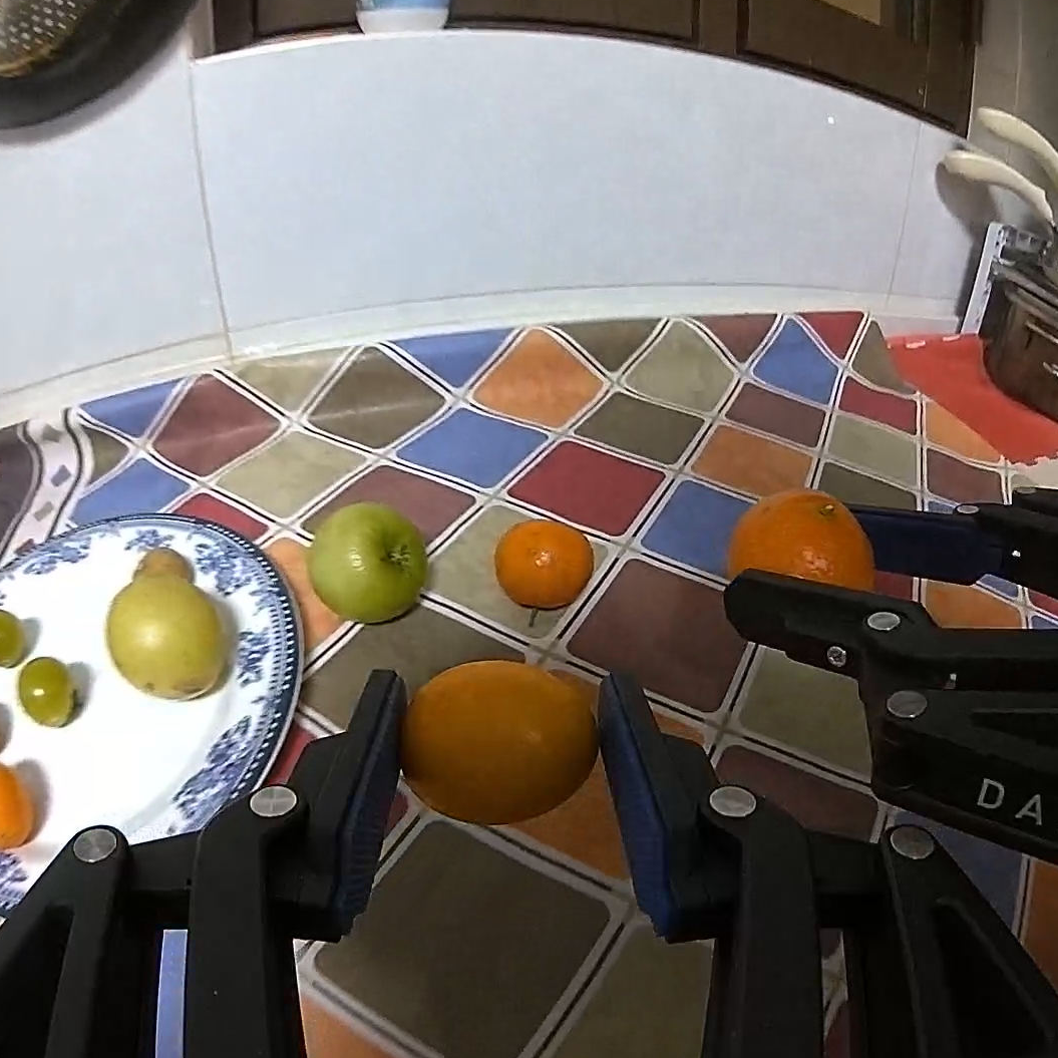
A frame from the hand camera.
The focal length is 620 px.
Input: Placing cropped thumbnails of the smooth orange at (800, 534) and the green apple side by side in their original left-to-right order, which would be at the left end, the smooth orange at (800, 534) or the green apple?
A. the green apple
B. the smooth orange
Output: A
Input: If I'm facing the camera, should I look to my left or right of the green apple to find the smooth orange at (800, 534)?
A. right
B. left
Output: B
Input: Considering only the green apple and the smooth orange at (800, 534), is the green apple in the foreground or the background?
A. the background
B. the foreground
Output: A
Input: Which edge of the photo, left or right, is the green round fruit at (165, 629) nearer to?
A. right
B. left
Output: B
Input: If the camera may only move in a straight line, which of the smooth orange at (800, 534) or the green apple is the shorter trip to bump?
A. the green apple
B. the smooth orange
Output: B
Input: Which edge of the photo, right or left, is the fruit-laden plate at (143, 765) nearer to?
A. left
B. right
Output: A
